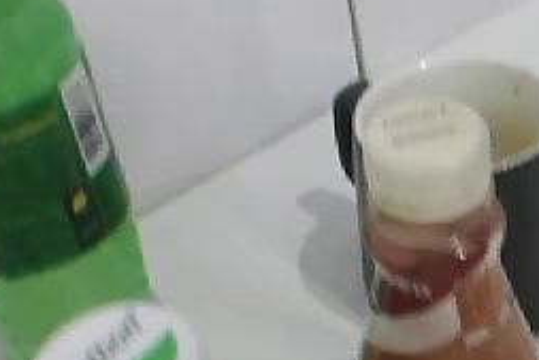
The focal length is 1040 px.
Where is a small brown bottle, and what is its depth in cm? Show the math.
Pixel: (450, 356)
Opposite edges: (365, 335), (517, 301)
Apparent size = √((517 - 365)² + (335 - 301)²) = 156 px
Real size ≈ 4.4 cm
Depth = focal length · real size / apparent size = 1040 · 4.4 / 156 = 29.3 cm
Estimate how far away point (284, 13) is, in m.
0.533
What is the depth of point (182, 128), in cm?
51.5
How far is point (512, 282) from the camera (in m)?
0.404
